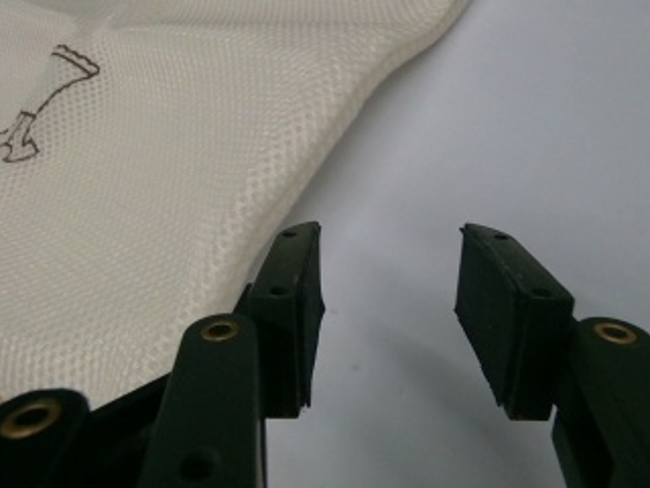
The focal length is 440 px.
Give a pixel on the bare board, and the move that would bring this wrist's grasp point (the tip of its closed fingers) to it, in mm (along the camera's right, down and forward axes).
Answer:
(581, 123), offset (79, -51, 44)

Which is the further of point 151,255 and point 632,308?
point 151,255

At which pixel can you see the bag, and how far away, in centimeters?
(126, 204), 19.7 centimeters

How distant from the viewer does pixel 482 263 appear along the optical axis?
90 mm

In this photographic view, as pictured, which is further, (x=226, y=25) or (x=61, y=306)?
(x=226, y=25)

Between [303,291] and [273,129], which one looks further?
[273,129]

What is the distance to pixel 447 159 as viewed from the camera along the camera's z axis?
0.535 ft

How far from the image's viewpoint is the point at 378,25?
0.647ft

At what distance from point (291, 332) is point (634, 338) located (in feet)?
0.18

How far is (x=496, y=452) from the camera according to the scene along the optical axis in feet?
0.37

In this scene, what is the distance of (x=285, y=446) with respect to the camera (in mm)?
125

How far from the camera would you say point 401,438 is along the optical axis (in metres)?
0.12

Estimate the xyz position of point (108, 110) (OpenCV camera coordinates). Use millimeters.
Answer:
(-109, -67, 229)

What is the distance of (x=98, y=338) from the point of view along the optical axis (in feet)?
0.53

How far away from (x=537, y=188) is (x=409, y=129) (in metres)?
0.06

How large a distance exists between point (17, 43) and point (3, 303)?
0.21 metres

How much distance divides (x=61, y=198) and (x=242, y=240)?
0.11m

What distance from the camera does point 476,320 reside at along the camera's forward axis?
0.09m

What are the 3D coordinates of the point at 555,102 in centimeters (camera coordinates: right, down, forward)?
(8.9, -5.4, 16.4)
